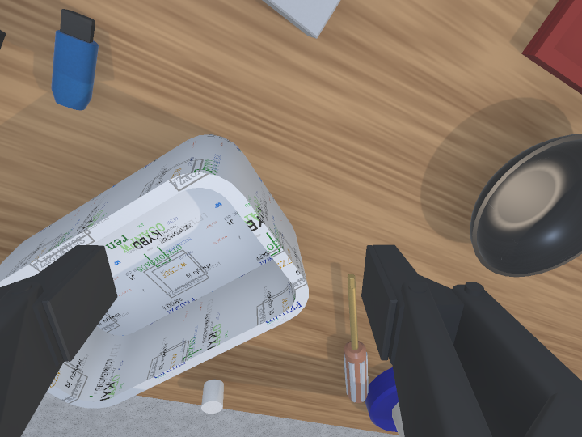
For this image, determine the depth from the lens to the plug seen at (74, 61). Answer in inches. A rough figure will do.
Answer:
The camera is 6 inches from the plug seen at (74, 61).
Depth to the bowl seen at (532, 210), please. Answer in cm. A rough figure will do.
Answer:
25 centimetres, roughly.
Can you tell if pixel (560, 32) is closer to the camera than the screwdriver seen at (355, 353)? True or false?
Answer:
True
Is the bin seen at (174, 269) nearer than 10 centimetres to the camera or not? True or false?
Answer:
False
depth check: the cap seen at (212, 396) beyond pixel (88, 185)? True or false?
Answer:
True
